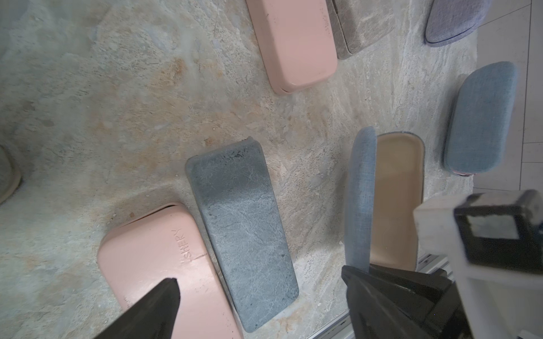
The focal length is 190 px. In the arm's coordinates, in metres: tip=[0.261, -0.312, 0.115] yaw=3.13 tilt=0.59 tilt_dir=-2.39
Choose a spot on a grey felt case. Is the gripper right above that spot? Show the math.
Grey felt case: pixel (227, 173)
Spot straight below the gripper: (227, 236)
Offset right in the image ≈ 0.000 m
Offset up in the image ≈ 0.049 m
Image right, in the arm's axes = (cos(yaw), sin(yaw)) = (cos(3.13), sin(3.13)) = (-1.000, 0.012)
Image up, in the arm's axes = (-sin(yaw), cos(yaw)) = (-0.012, -1.000)
Move = offset right × image right + offset up × image up = 0.000 × (-1.000, 0.012) + 0.049 × (-0.012, -1.000) = (-0.001, -0.049) m
Goal = tip + move = (0.261, -0.312) + (-0.001, -0.049) = (0.260, -0.361) m
Length of the move = √((-0.001)² + (-0.049)²) = 0.049 m
Lined up (within 0.02 m)? 0.049 ≥ 0.02, so no
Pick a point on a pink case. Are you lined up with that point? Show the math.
Pink case: pixel (291, 24)
Spot straight below the gripper: (227, 236)
Offset right in the image ≈ 0.058 m
Offset up in the image ≈ 0.172 m
Image right, in the arm's axes = (cos(yaw), sin(yaw)) = (cos(3.13), sin(3.13)) = (-1.000, 0.012)
Image up, in the arm's axes = (-sin(yaw), cos(yaw)) = (-0.012, -1.000)
Move = offset right × image right + offset up × image up = 0.058 × (-1.000, 0.012) + 0.172 × (-0.012, -1.000) = (-0.060, -0.171) m
Goal = tip + move = (0.261, -0.312) + (-0.060, -0.171) = (0.201, -0.483) m
Length of the move = √((-0.060)² + (-0.171)²) = 0.181 m
Lined up (within 0.02 m)? 0.181 ≥ 0.02, so no
